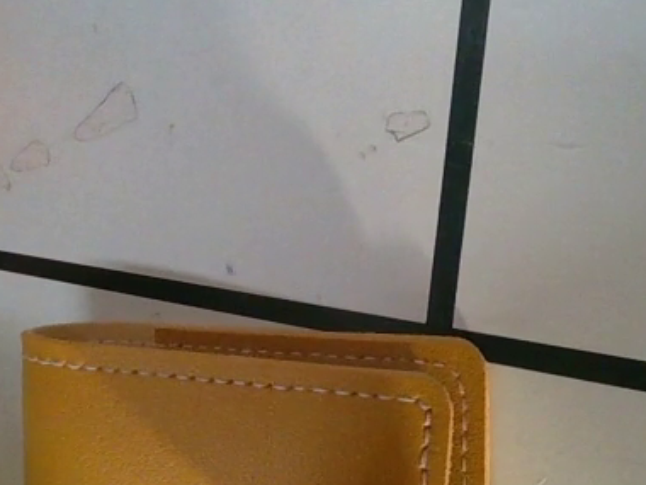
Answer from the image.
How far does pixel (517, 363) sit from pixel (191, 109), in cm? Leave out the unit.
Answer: 6.6
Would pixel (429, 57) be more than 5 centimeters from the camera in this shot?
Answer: yes
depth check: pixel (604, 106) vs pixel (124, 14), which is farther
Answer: pixel (124, 14)
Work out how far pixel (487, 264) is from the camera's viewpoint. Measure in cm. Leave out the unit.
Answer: 9.3
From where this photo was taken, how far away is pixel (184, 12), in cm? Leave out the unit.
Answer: 11.5
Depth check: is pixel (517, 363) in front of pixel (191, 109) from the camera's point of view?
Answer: yes
